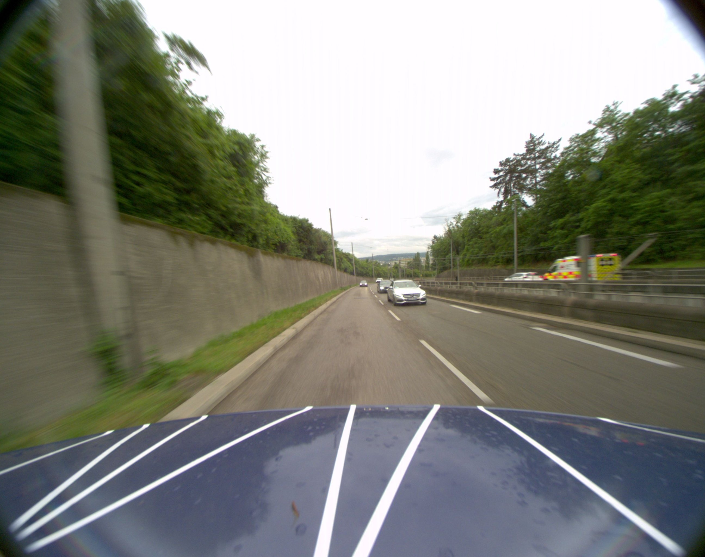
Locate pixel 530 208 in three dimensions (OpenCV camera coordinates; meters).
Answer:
(31.84, -13.03, 44.56)

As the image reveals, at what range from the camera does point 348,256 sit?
7191 centimetres

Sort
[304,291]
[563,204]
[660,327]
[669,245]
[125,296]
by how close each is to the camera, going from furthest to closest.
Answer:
[563,204] > [669,245] > [304,291] > [660,327] > [125,296]

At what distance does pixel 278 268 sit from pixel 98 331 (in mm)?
8041

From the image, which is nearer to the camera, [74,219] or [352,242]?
[74,219]

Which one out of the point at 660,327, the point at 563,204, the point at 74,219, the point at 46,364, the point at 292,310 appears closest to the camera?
the point at 46,364

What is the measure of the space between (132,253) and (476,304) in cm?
1225

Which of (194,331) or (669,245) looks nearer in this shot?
(194,331)

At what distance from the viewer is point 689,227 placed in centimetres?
1979

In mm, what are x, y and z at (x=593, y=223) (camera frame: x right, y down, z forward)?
(23575, -5701, 24339)

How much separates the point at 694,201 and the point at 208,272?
33.2m

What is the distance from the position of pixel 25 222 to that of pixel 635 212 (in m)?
38.9

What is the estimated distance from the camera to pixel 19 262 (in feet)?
8.60

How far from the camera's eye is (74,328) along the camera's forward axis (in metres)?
3.02

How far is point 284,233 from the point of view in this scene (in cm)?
1681

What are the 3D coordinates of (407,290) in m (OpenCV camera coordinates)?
(3.18, 0.53, 14.85)

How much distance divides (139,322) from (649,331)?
967cm

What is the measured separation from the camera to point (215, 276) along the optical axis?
20.3ft

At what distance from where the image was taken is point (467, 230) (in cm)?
6004

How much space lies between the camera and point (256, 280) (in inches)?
339

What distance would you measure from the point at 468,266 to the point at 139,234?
58.9 m

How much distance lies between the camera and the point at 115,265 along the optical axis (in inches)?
145

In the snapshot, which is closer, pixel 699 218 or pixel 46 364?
pixel 46 364
